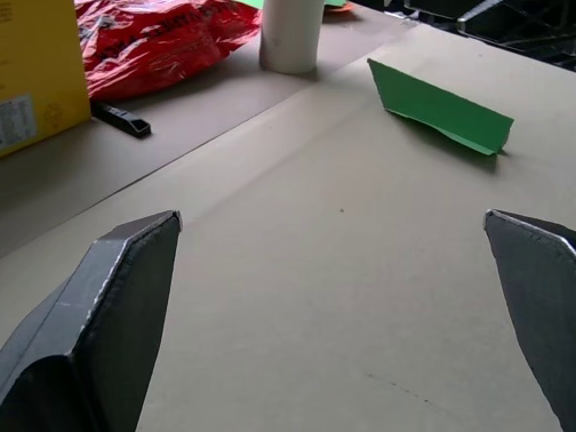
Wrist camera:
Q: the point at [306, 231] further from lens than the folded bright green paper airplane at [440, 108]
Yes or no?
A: No
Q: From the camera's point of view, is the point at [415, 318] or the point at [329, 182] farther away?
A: The point at [329, 182]
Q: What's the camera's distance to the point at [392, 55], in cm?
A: About 50.4 cm
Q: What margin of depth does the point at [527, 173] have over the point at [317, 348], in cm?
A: About 12.6 cm
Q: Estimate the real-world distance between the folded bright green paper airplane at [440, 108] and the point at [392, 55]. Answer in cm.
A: About 16.6 cm
